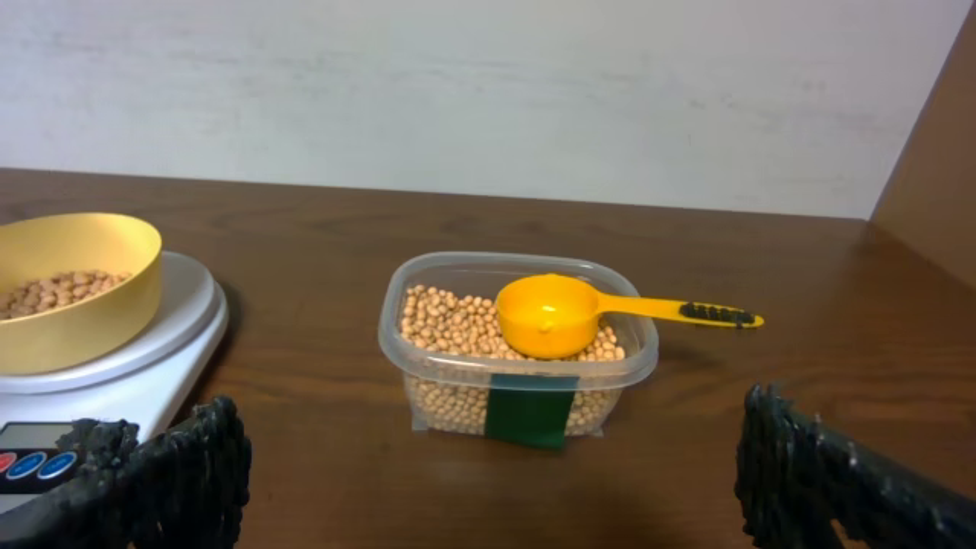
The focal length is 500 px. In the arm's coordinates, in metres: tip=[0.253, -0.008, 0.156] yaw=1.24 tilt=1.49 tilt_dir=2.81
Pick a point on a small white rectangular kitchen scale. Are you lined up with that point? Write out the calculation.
Small white rectangular kitchen scale: pixel (130, 386)
Spot straight below the gripper: below the image
Gap right in the image ≈ -0.195 m
Gap up in the image ≈ 0.144 m
Image right, in the arm's axes = (cos(yaw), sin(yaw)) = (cos(1.24), sin(1.24)) = (0.325, 0.946)
Image up, in the arm's axes = (-sin(yaw), cos(yaw)) = (-0.946, 0.325)
Move = gap right * image right + gap up * image up = -0.195 * (0.325, 0.946) + 0.144 * (-0.946, 0.325) = (-0.200, -0.138) m
Target = tip + move = (0.253, -0.008) + (-0.200, -0.138) = (0.053, -0.146) m
Distance to move = sqrt((-0.200)^2 + (-0.138)^2) = 0.243 m
Lined up (within 0.02 m)? 0.243 >= 0.02, so no
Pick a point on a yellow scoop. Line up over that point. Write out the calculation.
Yellow scoop: pixel (551, 305)
Spot straight below the gripper: below the image
Gap right in the image ≈ 0.044 m
Gap up in the image ≈ 0.186 m
Image right, in the arm's axes = (cos(yaw), sin(yaw)) = (cos(1.24), sin(1.24)) = (0.325, 0.946)
Image up, in the arm's axes = (-sin(yaw), cos(yaw)) = (-0.946, 0.325)
Move = gap right * image right + gap up * image up = 0.044 * (0.325, 0.946) + 0.186 * (-0.946, 0.325) = (-0.162, 0.102) m
Target = tip + move = (0.253, -0.008) + (-0.162, 0.102) = (0.091, 0.094) m
Distance to move = sqrt((-0.162)^2 + 0.102^2) = 0.191 m
Lined up before moving (within 0.02 m)? 0.191 >= 0.02, so no
